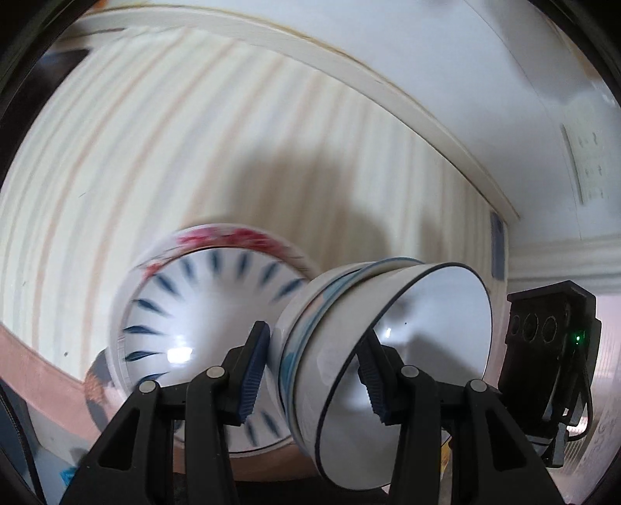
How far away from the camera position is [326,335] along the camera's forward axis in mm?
81

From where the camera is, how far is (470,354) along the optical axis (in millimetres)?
114

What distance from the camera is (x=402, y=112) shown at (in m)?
0.32

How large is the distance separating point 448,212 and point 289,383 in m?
0.39

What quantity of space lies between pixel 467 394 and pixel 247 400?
0.256 ft

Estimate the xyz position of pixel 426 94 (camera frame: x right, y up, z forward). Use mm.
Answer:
(181, 269, 276)

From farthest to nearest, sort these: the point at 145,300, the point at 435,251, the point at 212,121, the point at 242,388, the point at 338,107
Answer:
1. the point at 435,251
2. the point at 338,107
3. the point at 212,121
4. the point at 145,300
5. the point at 242,388

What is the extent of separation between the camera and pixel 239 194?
0.729ft

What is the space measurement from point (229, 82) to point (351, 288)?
11.55 inches

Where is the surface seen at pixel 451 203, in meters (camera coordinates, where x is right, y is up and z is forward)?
(0.250, 0.109, 0.369)

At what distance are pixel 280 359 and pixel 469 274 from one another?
104 mm

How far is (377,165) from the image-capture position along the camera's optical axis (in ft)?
0.98

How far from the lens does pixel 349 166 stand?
279mm

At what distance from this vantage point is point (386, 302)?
0.07 metres

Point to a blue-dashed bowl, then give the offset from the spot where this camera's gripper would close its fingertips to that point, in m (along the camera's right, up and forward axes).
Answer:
(202, 311), offset (-0.092, -0.005, 0.051)

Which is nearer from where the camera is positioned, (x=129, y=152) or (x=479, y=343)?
(x=479, y=343)

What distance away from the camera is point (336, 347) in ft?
0.24

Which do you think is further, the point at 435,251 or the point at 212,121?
the point at 435,251
